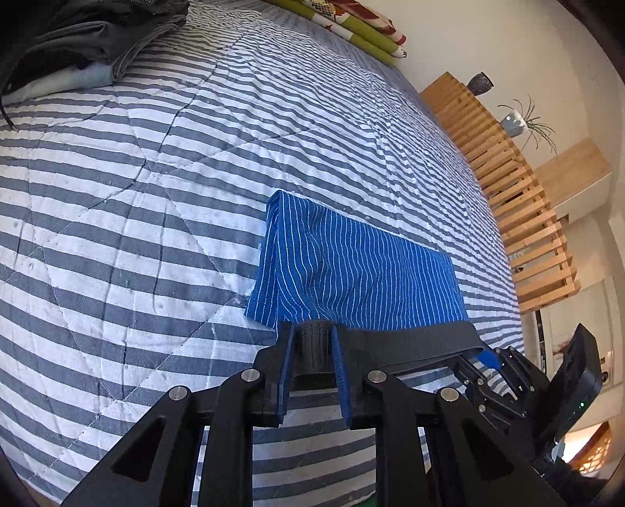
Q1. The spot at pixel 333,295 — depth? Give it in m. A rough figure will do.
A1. ~0.18 m

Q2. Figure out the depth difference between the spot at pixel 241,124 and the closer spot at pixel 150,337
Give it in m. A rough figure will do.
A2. ~0.09 m

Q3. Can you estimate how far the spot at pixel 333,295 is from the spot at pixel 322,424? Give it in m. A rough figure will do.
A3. ~0.10 m

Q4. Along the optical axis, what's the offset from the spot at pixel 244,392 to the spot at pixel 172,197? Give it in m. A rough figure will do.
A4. ~0.08 m

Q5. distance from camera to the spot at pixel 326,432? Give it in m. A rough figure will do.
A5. ~0.14 m

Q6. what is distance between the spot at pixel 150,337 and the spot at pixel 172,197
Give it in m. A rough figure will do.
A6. ~0.10 m

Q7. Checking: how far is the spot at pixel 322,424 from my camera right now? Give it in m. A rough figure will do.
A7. ~0.14 m

